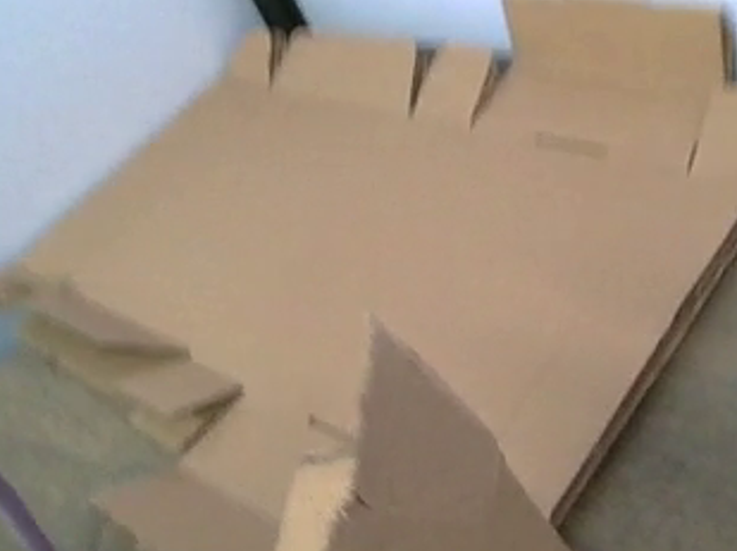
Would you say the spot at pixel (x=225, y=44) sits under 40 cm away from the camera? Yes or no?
No

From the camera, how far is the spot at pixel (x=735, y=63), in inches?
23.2 in

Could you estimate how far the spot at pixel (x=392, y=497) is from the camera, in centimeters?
22.4 cm

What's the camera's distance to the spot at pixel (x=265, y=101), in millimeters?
838 mm

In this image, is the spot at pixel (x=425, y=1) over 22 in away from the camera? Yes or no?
Yes

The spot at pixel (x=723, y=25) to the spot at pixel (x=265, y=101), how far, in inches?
16.2 in

